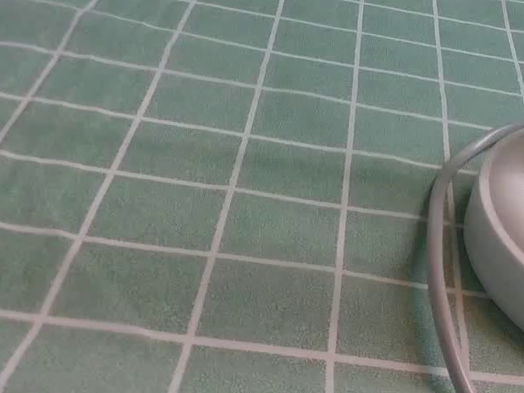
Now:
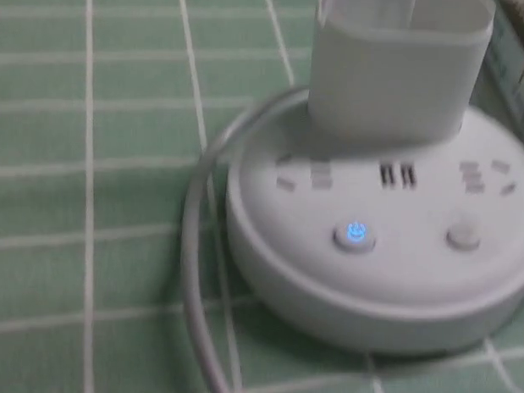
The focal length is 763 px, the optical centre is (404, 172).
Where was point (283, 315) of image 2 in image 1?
[514, 312]
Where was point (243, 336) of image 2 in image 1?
[472, 325]
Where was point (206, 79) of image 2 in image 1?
[454, 103]
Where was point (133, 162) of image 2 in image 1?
[385, 157]
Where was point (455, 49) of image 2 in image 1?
out of view
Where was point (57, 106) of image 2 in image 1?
[326, 100]
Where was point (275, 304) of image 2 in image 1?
[509, 300]
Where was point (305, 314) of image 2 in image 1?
out of view
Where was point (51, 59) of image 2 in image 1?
[324, 63]
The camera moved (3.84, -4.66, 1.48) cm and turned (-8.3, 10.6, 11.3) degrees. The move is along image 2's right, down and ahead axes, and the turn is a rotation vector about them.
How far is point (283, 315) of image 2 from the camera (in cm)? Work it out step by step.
Match in image 1: (514, 312)
Lens distortion: small
Corrected for the turn = (514, 312) rotated by (8.3, -10.6, -11.3) degrees = (386, 190)
Shift in y = 190 - 315 = -125 px
Pixels from centre = 190 - 172 = 18 px
Depth = (focal length * move down - pixels from centre * move ahead) / shift = (763 * (-4.66) - 18 * 1.48) / (-125) = (-3555.58 - 26.64) / (-125) = -3582.22 / (-125) = 28.7 cm
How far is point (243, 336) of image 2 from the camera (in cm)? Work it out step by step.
Match in image 1: (472, 325)
Lens distortion: small
Corrected for the turn = (472, 325) rotated by (8.3, -10.6, -11.3) degrees = (349, 211)
Shift in y = 211 - 336 = -125 px
Pixels from centre = 211 - 172 = 39 px
Depth = (focal length * move down - pixels from centre * move ahead) / shift = (763 * (-4.66) - 39 * 1.48) / (-125) = (-3555.58 - 57.72) / (-125) = -3613.3 / (-125) = 28.9 cm
